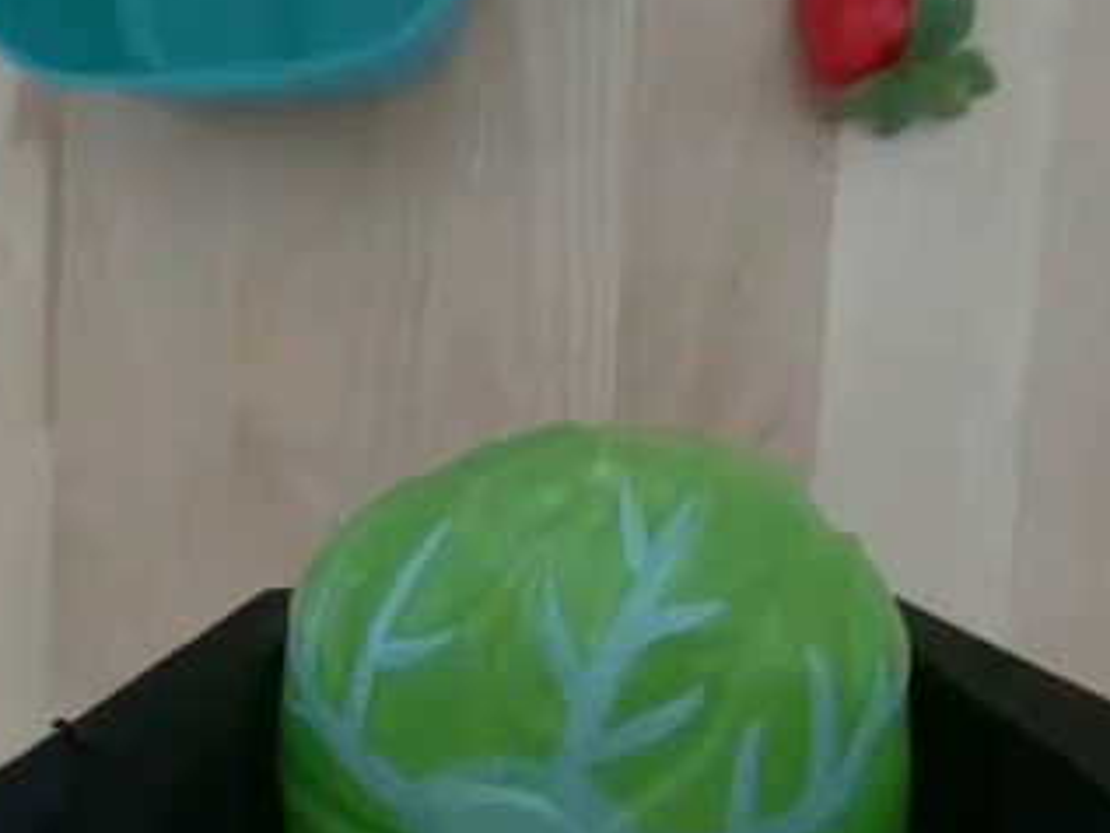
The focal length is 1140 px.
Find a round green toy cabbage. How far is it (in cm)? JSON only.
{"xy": [597, 722], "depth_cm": 7.3}
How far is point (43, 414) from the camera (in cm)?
29.0
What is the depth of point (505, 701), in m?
0.07
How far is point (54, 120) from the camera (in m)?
0.28
